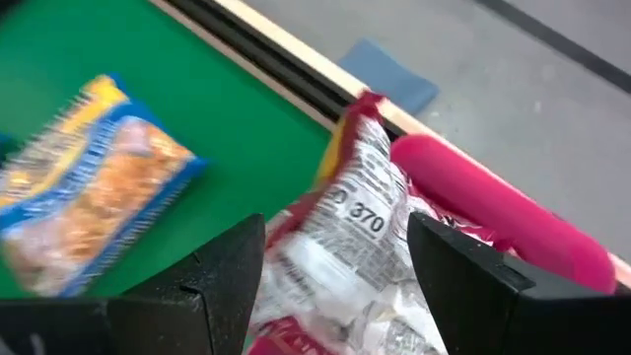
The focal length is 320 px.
Prompt: Find a dark red packet. Give the pixel, then the depth in cm. If something is missing from the image, reply "unknown".
Response: (x=355, y=237), 11.3 cm

